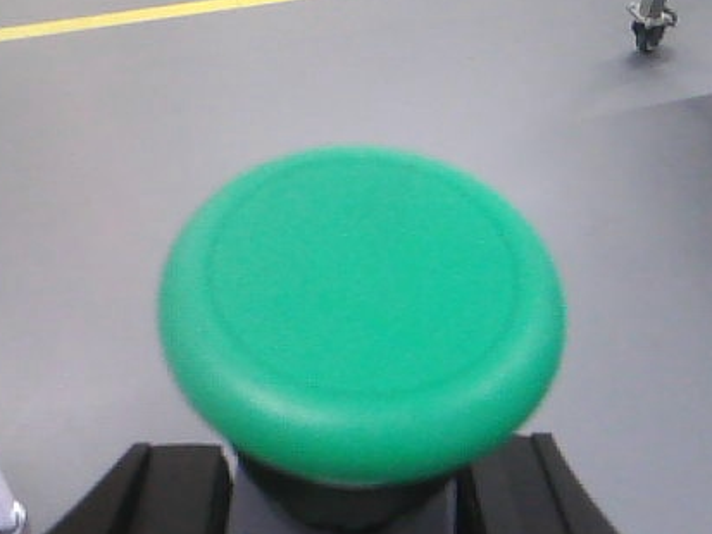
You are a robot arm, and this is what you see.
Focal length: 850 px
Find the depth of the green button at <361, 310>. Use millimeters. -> About 77 mm.
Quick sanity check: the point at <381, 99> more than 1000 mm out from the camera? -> yes
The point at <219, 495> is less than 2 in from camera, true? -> no
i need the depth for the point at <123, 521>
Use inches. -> That's 3.8 in.
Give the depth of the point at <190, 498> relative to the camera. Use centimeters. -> The point at <190, 498> sits about 10.2 cm away.
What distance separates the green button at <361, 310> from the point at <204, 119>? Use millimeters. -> approx 1777 mm
